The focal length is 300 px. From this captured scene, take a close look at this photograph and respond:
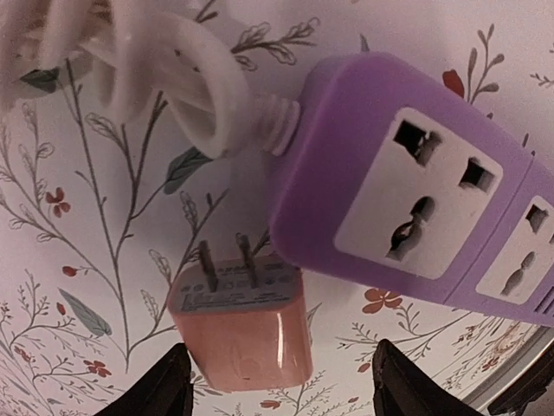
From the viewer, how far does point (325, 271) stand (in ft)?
0.215

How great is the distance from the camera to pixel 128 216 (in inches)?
3.65

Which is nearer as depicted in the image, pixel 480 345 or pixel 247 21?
pixel 247 21

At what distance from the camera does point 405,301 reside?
11.2 centimetres

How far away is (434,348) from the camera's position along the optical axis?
0.424ft

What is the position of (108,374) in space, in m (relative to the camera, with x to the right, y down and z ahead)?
(-0.101, 0.100, 0.136)

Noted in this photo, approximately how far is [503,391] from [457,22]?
0.283m

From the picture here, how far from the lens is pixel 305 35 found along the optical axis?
7.1cm

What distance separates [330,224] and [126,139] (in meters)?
0.066

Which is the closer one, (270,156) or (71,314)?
(270,156)

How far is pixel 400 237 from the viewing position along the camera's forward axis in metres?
0.067

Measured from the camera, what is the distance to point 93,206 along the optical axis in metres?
0.091

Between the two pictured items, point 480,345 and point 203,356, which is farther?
point 480,345

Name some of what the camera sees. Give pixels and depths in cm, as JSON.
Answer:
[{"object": "purple power strip", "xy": [407, 199], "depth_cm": 5.9}, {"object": "pink plug", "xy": [242, 333], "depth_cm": 8.1}]

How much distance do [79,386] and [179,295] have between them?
0.511 ft

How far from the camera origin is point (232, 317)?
7.9 centimetres

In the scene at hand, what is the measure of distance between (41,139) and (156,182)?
0.159 feet

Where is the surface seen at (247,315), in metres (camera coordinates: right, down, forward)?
(-0.009, 0.031, 0.079)
